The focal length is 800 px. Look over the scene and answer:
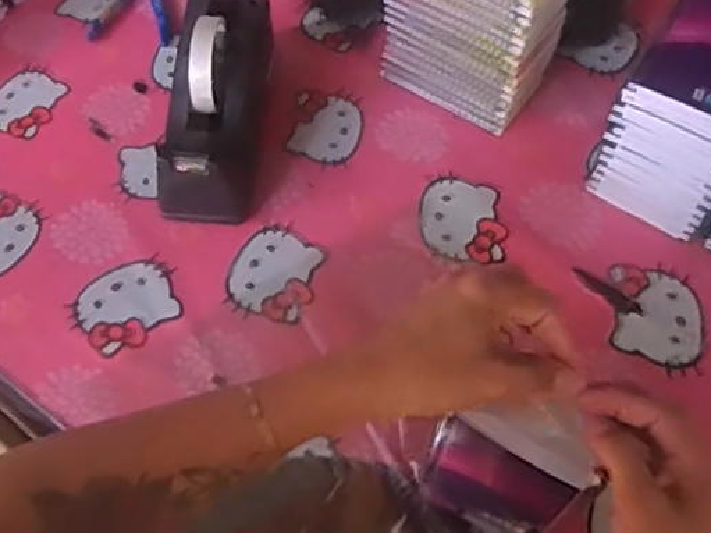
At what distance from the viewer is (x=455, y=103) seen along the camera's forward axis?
746 millimetres

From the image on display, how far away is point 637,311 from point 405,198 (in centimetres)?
20.5

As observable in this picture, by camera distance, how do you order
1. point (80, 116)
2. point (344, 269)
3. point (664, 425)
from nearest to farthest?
point (664, 425) → point (344, 269) → point (80, 116)

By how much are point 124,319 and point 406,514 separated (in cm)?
26.2

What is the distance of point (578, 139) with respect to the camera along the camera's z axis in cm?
74.8

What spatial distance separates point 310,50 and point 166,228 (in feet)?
0.818

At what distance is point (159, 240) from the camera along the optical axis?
0.683 m

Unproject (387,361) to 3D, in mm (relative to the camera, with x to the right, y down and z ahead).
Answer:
(15, 47, 439)

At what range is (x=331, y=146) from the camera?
73.8 cm

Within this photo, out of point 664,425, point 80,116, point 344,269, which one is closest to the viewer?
point 664,425

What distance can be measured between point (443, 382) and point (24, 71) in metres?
0.575

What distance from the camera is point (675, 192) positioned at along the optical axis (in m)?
0.666

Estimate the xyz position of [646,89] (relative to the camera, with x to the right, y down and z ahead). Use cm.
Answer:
(21.3, -13.3, 59.9)

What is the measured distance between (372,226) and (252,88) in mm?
162

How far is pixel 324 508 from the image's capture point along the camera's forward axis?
597 millimetres

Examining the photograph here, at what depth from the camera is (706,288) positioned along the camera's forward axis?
2.228ft

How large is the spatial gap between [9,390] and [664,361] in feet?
1.662

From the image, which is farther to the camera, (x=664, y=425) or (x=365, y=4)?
(x=365, y=4)

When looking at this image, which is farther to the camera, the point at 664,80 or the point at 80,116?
the point at 80,116

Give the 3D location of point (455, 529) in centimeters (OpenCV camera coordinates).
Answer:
(6.5, 17.5, 59.2)

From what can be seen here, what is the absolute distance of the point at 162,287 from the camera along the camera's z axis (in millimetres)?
666

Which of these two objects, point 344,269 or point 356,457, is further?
point 344,269

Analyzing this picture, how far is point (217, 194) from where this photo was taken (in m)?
0.668
